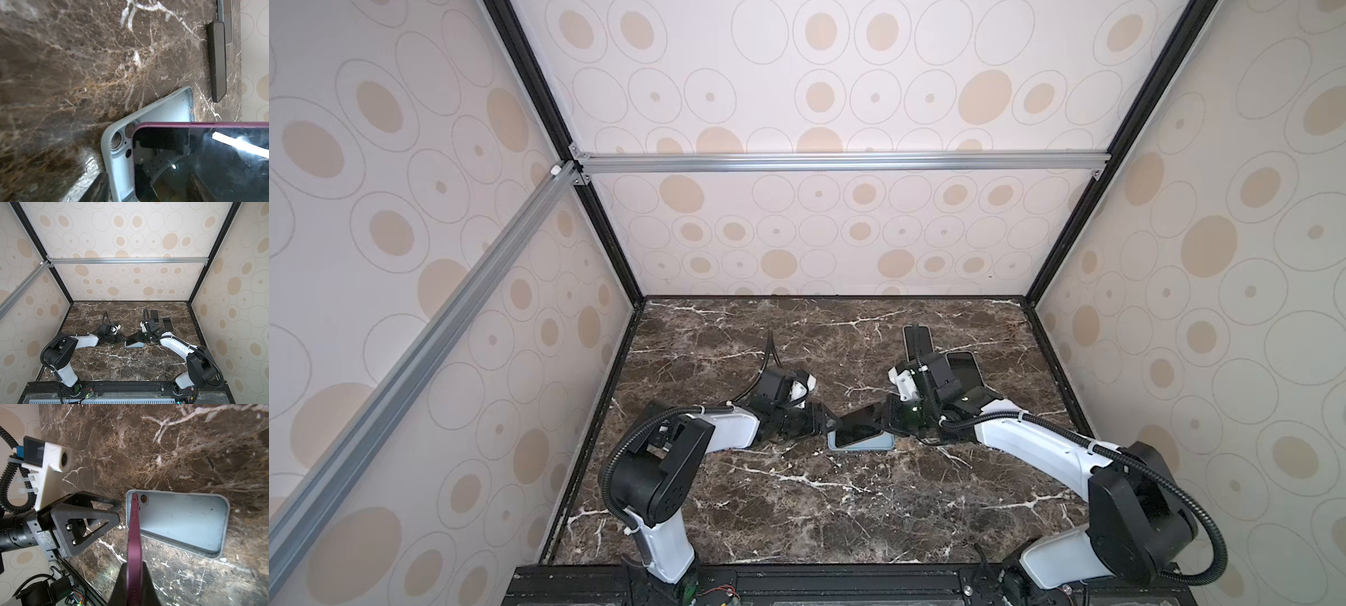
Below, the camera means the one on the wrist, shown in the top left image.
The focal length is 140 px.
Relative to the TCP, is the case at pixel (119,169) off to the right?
No
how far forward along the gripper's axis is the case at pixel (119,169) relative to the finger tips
Estimated 2.3 centimeters.
